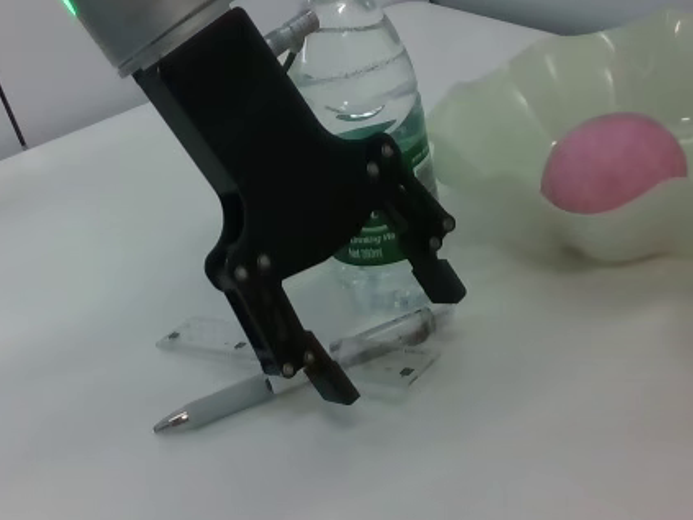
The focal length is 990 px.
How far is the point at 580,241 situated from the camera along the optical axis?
46.9 cm

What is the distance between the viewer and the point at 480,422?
41.2 centimetres

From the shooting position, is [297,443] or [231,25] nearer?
[231,25]

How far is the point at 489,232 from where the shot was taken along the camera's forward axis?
544 millimetres

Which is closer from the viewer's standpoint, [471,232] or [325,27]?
[325,27]

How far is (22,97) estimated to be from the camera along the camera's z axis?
83.5 cm

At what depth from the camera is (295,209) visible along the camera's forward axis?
364mm

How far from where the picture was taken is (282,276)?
1.203 ft

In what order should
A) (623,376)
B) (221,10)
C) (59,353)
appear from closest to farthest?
(221,10)
(623,376)
(59,353)

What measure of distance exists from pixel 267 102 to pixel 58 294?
29.2 centimetres

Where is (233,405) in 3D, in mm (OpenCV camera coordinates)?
(-51, 67, 449)

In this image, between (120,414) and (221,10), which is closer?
(221,10)

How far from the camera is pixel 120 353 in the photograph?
520 mm

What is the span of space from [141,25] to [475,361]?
21.2 centimetres

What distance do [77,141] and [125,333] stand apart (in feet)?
1.095

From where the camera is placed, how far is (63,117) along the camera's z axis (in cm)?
85.8

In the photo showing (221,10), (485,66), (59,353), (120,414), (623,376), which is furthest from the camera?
(485,66)

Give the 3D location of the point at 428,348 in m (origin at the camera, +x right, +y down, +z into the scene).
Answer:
(0.038, 0.041, 0.463)

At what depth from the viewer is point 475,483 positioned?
1.256 feet

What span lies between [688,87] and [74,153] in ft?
1.542

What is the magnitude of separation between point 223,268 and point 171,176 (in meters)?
0.364

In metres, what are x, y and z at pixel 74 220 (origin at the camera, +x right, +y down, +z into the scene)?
(-0.190, -0.028, 0.684)

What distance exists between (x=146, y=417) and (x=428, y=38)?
0.489 metres
